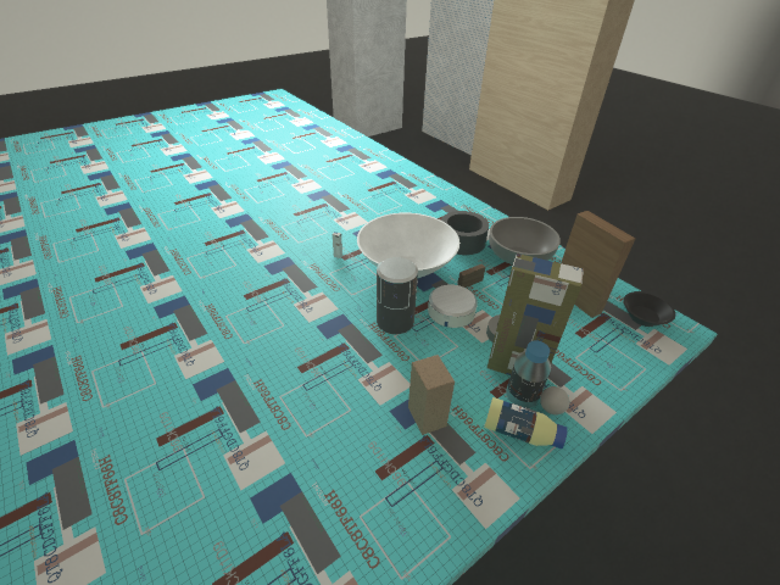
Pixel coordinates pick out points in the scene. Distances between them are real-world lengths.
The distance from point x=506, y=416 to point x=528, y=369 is 7.0 cm.
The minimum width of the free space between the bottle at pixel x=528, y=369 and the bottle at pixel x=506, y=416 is 2.1 cm.
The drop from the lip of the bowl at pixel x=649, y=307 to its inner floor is 2.0 cm.
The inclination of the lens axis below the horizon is 41°.
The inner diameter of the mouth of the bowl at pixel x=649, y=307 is 7.8 cm.
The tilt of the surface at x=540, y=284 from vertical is 1°.
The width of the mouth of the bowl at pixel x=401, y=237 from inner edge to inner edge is 19.2 cm.
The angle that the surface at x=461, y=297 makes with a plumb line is 90°.
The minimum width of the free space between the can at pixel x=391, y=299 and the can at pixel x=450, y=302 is 3.0 cm.
